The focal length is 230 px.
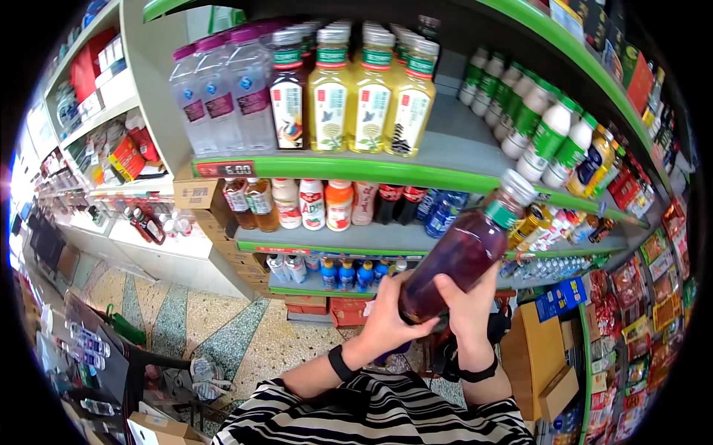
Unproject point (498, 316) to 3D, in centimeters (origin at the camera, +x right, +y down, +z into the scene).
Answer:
(62.2, 41.2, 79.0)

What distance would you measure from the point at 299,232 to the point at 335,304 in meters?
0.62

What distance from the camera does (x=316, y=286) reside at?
0.88 metres

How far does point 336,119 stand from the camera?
31.5cm

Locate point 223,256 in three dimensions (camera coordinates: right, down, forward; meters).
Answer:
(-0.614, 0.158, 0.928)

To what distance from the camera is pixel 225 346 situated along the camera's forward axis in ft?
3.57

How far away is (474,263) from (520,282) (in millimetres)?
1043

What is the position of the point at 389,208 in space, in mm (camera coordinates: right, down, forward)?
(90, -38, 615)

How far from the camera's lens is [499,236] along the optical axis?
0.709ft

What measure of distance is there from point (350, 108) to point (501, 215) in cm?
24.8

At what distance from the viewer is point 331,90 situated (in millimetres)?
276

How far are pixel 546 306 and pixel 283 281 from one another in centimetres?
150.8

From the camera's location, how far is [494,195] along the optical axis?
0.21 metres

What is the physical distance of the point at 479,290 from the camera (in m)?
0.24

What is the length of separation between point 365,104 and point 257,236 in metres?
0.49

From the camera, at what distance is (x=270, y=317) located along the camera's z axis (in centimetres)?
127.5

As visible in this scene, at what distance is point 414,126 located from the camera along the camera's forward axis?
0.33m

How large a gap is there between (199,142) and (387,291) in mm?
409
